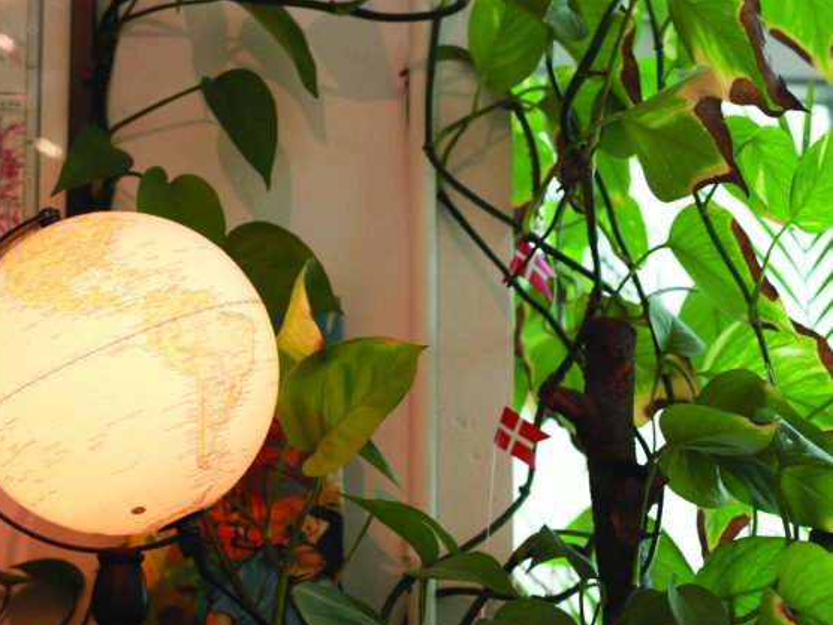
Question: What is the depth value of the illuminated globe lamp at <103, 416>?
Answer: approx. 1.47 m

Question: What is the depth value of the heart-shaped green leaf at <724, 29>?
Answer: approx. 1.72 m

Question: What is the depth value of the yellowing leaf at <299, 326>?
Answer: approx. 1.70 m

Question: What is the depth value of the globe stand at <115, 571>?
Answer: approx. 1.62 m

